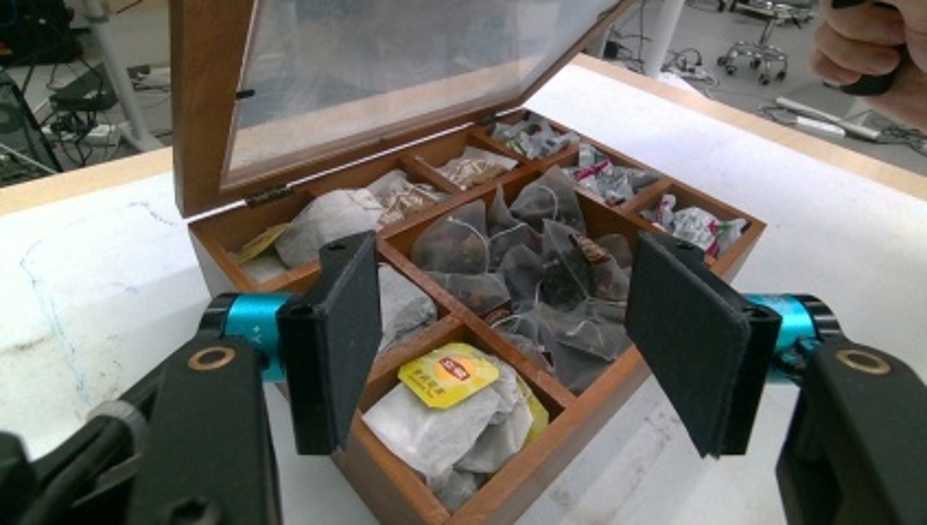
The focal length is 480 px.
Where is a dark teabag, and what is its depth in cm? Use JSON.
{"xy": [451, 246], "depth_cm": 24.1}
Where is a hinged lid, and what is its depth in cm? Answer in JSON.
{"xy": [320, 82], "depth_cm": 19.8}
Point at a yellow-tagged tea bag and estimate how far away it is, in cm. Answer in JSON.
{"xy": [451, 372], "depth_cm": 17.9}
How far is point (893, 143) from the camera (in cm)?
227.1
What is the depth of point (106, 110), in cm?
171.8
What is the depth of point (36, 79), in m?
1.990
